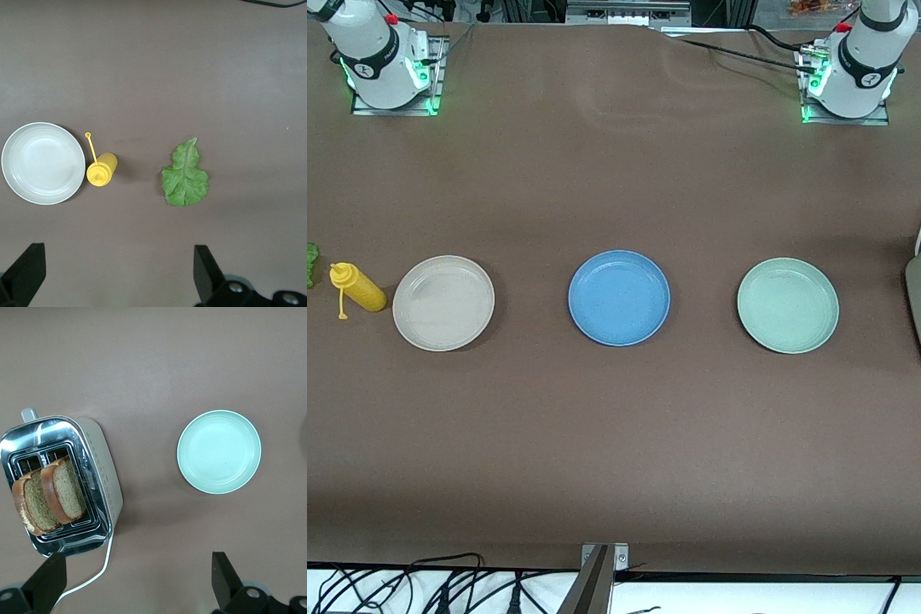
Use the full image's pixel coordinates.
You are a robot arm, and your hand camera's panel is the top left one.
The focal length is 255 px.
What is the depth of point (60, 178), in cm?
62.1
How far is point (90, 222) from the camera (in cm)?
64.6
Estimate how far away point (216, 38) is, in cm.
57.5
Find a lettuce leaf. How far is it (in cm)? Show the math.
Location: (185, 176)
Edge pixels: (175, 150), (191, 204)
Apparent span = sqrt((191 - 175)**2 + (204 - 150)**2) = 56 px
True span ~ 14.1 cm
Depth = focal length * true span / apparent span = 255 * 14.1 / 56 = 64.2 cm
